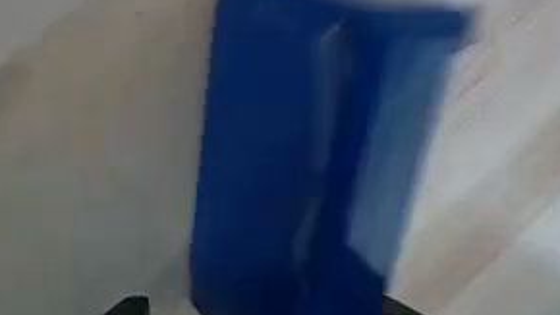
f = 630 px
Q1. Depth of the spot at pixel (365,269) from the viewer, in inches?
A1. 3.5

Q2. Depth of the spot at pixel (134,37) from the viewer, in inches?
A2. 3.7

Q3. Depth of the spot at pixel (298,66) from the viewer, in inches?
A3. 3.4

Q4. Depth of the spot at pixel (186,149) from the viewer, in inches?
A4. 4.2

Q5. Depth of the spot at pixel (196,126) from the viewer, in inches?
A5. 4.2

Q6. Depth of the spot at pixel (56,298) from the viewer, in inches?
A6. 4.1

